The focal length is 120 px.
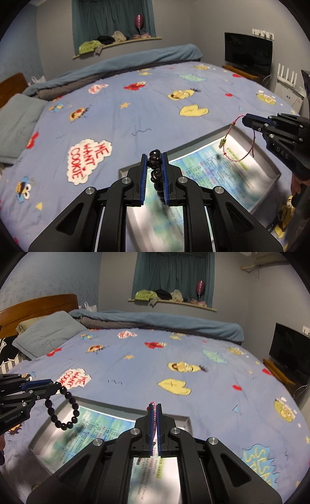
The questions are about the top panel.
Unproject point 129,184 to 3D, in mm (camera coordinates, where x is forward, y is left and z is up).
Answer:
(71, 17, -37)

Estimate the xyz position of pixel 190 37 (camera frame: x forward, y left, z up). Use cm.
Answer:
(189.1, -73.9, 189.6)

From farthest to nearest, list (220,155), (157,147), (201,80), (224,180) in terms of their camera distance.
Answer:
(201,80), (157,147), (220,155), (224,180)

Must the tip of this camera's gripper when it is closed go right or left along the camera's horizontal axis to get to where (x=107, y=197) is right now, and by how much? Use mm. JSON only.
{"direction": "left", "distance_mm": 28}

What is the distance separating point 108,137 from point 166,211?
26.0 centimetres

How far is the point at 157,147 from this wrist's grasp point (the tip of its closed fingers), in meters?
0.162

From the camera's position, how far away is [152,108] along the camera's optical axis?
43.5 centimetres

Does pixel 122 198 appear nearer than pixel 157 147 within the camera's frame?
Yes

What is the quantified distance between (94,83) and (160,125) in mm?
745

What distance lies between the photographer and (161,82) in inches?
25.06

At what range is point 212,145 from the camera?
264 millimetres

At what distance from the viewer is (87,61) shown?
1580 millimetres

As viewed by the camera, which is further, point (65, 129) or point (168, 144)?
point (65, 129)

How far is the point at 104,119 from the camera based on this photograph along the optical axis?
16.44 inches

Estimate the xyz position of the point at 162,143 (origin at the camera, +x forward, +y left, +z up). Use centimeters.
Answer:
(29.9, -1.9, -3.8)

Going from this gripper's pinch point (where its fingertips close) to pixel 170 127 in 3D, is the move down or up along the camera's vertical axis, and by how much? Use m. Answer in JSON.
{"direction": "up", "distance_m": 0.037}

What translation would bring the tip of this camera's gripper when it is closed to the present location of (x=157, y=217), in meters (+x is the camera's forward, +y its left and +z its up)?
(0.036, -0.005, -0.121)

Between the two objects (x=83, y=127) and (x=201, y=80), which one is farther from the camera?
(x=201, y=80)

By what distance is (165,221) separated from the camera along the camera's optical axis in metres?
0.158

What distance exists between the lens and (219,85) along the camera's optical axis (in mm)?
533

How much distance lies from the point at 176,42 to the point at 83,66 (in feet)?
5.930

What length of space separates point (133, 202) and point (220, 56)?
6.694 feet

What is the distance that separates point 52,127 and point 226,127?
69.5 centimetres

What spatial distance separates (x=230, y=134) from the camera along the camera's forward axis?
275mm

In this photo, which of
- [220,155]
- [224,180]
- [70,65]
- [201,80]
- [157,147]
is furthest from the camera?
[70,65]

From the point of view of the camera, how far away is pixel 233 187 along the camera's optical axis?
0.177 meters

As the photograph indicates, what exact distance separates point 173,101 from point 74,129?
406 mm
